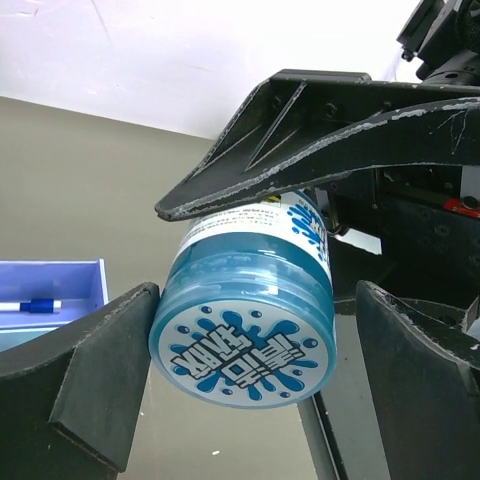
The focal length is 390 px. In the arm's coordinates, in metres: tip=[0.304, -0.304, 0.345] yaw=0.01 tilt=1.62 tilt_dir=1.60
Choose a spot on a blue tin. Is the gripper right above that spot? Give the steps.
Blue tin: at (242, 334)
Going straight down, the gripper lands at: (135, 474)
Gap right in the image: about -0.008 m, after correcting for the viewing angle (in raw pixels, the point is right of the landing spot)
Gap up in the image: about -0.025 m, after correcting for the viewing angle (in raw pixels, the point is above the landing spot)
Image right, in the arm's axes = (cos(yaw), sin(yaw)) = (cos(0.01), sin(0.01)) = (1.000, 0.010)
Image up, in the arm's axes = (-sin(yaw), cos(yaw)) = (-0.010, 1.000)
Move = gap right * image right + gap up * image up = -0.008 * (1.000, 0.010) + (-0.025) * (-0.010, 1.000) = (-0.008, -0.025) m
Goal = tip + move = (0.304, -0.304) + (-0.008, -0.025) = (0.296, -0.329) m
Length of the move = sqrt((-0.008)^2 + (-0.025)^2) = 0.026 m
Lined up (within 0.02 m)? 0.026 >= 0.02, so no
